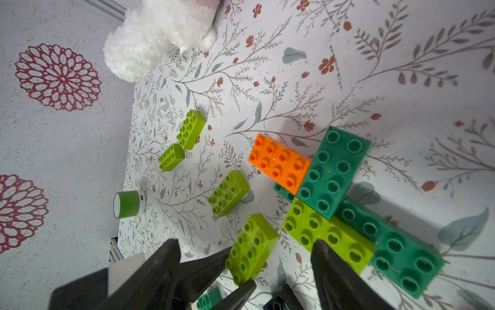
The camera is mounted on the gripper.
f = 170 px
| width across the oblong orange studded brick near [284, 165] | 3.2 cm |
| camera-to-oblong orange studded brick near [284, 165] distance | 16.6 cm |
